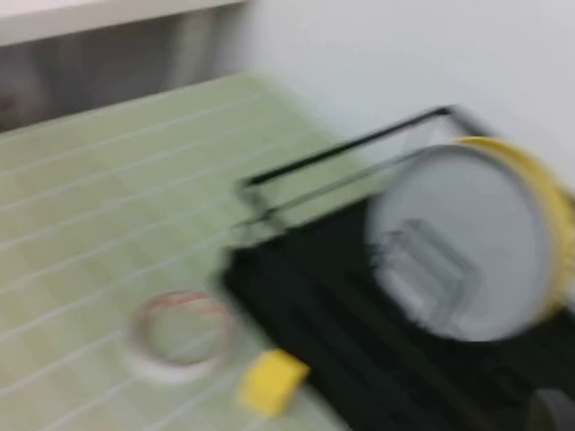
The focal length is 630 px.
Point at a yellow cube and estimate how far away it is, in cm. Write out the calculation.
Pixel: (277, 372)
Edge pixels: (250, 368), (292, 396)
Size in pixels = sqrt((292 - 250)**2 + (396 - 368)**2) = 50 px
Physical size ~ 4.3 cm
Distance from the camera = focal length * physical size / size in pixels = 630 * 4.3 / 50 = 54.2 cm
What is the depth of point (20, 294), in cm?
56.4
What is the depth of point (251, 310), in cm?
59.9
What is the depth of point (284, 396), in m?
0.528
